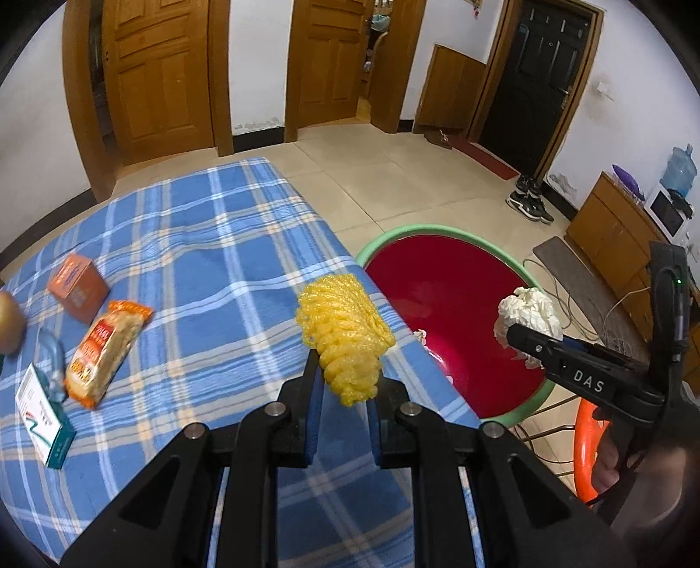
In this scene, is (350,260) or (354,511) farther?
(350,260)

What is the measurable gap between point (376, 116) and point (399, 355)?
2.44 m

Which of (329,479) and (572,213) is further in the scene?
(572,213)

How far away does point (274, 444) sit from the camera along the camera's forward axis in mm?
67

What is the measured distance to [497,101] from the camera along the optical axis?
74.20 inches

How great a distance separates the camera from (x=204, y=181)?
0.29 meters

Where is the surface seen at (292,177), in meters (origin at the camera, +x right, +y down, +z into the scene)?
(-0.292, -0.592, 1.329)

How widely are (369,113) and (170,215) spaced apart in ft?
8.69

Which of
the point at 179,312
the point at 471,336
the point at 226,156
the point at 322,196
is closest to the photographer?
the point at 179,312

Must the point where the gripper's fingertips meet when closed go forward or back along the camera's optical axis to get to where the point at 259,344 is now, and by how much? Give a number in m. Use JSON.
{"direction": "forward", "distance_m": 0.049}

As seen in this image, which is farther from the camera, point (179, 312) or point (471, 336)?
point (471, 336)

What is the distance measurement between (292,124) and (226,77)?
583 millimetres

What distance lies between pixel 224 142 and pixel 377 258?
161.6 centimetres

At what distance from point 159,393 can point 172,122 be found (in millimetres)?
1938

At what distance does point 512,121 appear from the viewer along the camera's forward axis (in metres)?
1.85

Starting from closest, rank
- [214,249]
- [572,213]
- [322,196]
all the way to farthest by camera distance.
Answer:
[214,249]
[322,196]
[572,213]

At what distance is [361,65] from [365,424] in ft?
8.38

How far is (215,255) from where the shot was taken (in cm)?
22.2

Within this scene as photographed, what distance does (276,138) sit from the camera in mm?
1553

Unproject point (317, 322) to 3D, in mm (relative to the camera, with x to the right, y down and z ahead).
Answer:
(-13, 15, 117)

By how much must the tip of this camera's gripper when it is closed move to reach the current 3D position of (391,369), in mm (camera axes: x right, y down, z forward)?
(31, 21, 50)

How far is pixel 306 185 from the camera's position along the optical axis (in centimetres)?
129.3

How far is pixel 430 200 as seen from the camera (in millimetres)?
1355

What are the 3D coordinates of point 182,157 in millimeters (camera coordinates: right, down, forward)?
(-1115, -887, 1417)

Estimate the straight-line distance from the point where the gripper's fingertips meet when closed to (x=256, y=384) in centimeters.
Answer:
7.3

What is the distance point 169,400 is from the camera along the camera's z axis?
143mm

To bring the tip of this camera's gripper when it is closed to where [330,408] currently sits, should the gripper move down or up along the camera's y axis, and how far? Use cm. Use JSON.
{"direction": "down", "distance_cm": 4.2}
